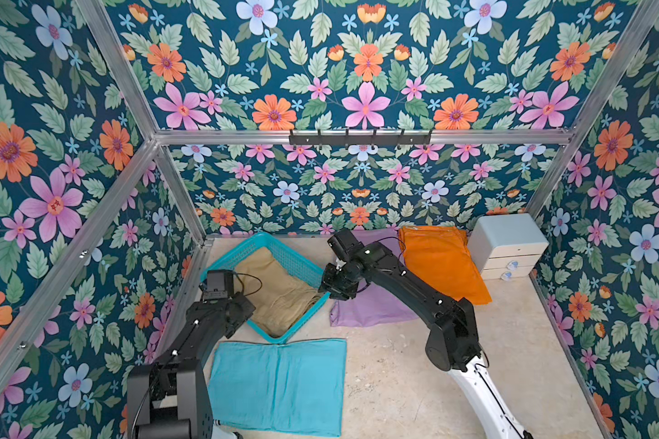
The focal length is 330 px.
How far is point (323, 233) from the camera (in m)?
1.262
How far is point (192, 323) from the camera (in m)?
0.581
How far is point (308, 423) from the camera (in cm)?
80.2
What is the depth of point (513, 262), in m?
1.036
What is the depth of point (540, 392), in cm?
87.5
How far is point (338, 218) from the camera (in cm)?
121.2
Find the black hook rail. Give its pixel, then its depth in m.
(346, 140), 0.940 m
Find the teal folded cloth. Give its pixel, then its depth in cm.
(297, 387), 86.2 cm
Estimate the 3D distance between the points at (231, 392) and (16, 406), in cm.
40.3
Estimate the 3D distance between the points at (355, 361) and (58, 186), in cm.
78.4
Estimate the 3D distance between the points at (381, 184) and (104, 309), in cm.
84.8
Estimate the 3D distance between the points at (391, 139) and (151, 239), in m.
0.759
